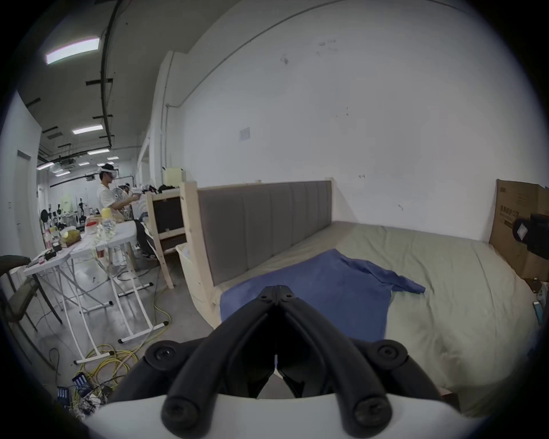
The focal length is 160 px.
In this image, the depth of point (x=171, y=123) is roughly 3246 millimetres.
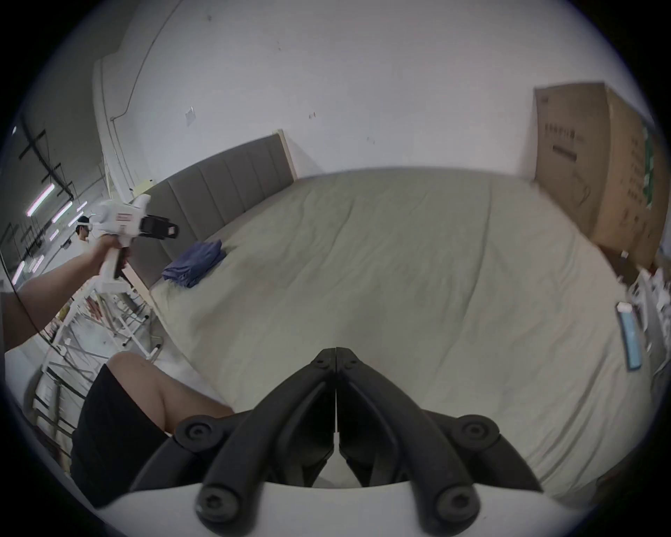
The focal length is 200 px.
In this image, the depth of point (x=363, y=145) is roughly 1009 millimetres.
